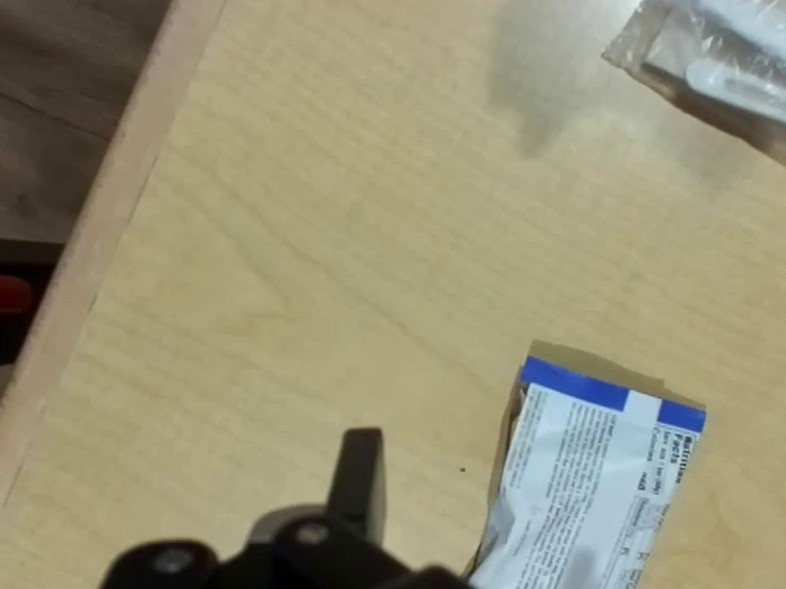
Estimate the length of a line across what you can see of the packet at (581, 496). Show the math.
Physical size ≈ 6.8 cm
Endpoints: (497, 462), (659, 529)
Apparent size = sqrt((659 - 497)^2 + (529 - 462)^2) = 175 px
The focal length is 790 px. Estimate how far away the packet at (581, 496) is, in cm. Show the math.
Depth = focal length * physical size / apparent size = 790 * 6.8 / 175 = 30.7 cm
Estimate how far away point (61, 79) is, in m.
1.095
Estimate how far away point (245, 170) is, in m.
0.305
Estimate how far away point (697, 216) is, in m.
0.298
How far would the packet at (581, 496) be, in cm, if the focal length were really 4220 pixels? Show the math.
Depth = focal length * physical size / apparent size = 4220 * 6.8 / 175 = 164.0 cm
